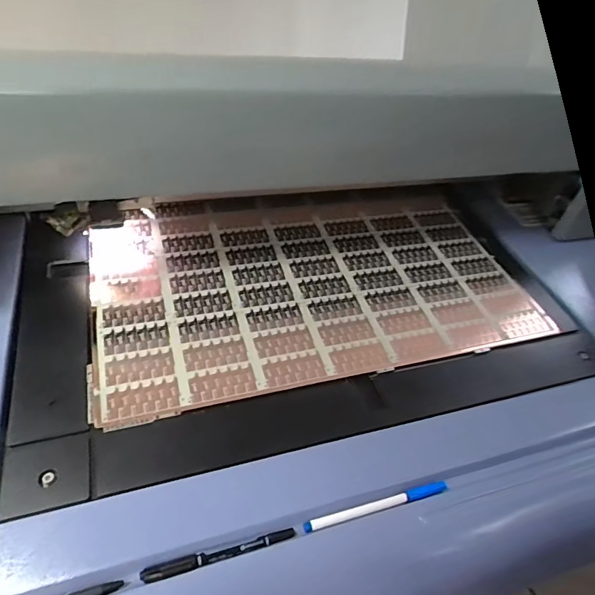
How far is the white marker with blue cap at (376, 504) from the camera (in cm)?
47.0
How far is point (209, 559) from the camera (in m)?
0.412
